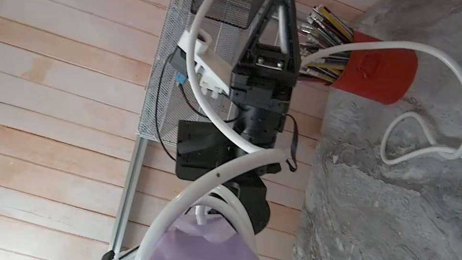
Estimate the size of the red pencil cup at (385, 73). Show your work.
Real size ~ 11.1 cm
Endpoints: (348, 61), (412, 82)
Size in pixels = sqrt((412 - 348)**2 + (82 - 61)**2) = 67 px
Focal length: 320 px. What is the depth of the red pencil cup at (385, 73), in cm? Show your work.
Distance from the camera = focal length * real size / size in pixels = 320 * 11.1 / 67 = 53.0 cm
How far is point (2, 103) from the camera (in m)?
0.783
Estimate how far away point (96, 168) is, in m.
0.803
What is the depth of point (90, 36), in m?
0.796
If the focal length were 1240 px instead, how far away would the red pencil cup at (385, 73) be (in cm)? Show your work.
Distance from the camera = focal length * real size / size in pixels = 1240 * 11.1 / 67 = 205.4 cm
